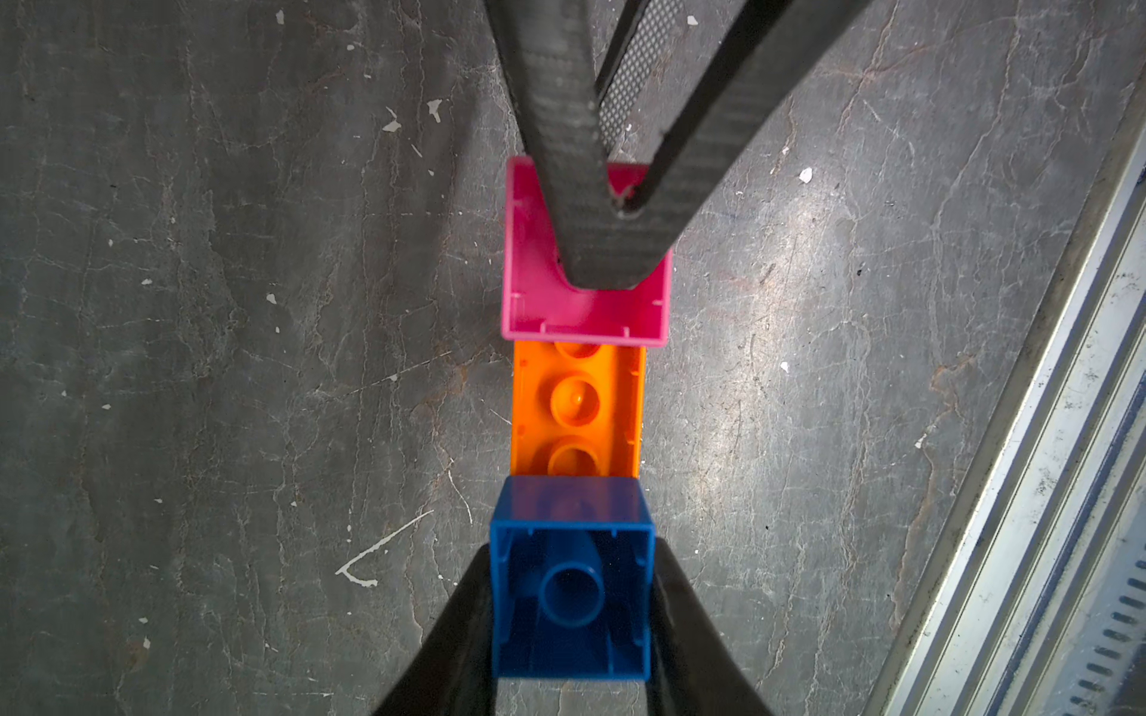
**Question:** Compared to the orange brick seen at (579, 383), which way vertically is the blue square brick seen at (570, 528) in the image, down or up?
**Answer:** down

**Question:** Is the blue square brick seen at (570, 528) thinner than 4.1 centimeters across?
**Answer:** yep

**Question:** With the pink square brick seen at (551, 311) as the reference, is the blue square brick seen at (570, 528) down or up on screen?
**Answer:** down

